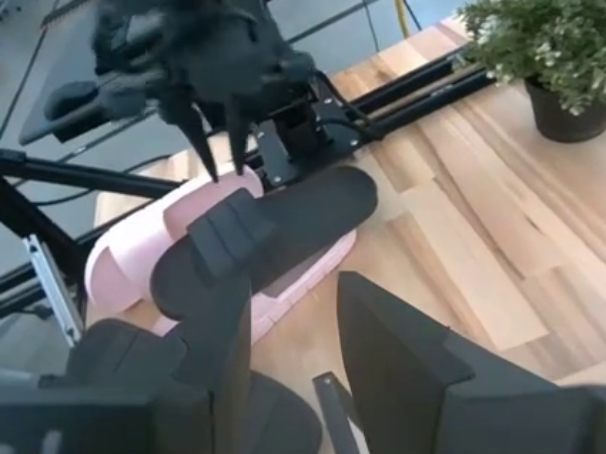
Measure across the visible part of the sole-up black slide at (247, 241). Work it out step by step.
Real size ~ 25.6 cm
Edge pixels: (154, 302), (358, 170)
Size in pixels = sqrt((358 - 154)**2 + (302 - 170)**2) = 243 px
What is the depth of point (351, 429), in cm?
21.2
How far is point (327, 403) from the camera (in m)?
0.225
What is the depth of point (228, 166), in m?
0.576
